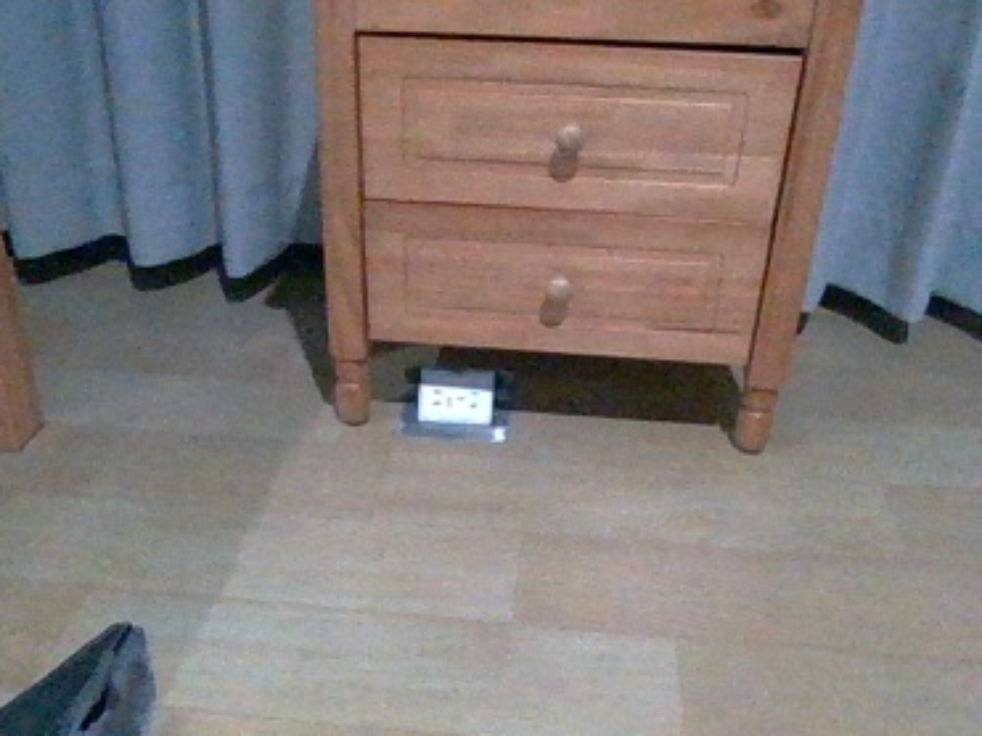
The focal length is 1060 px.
longest extent of the drawer near (469,123)	0.368 metres
the drawer near (469,123) physical width	0.137 metres
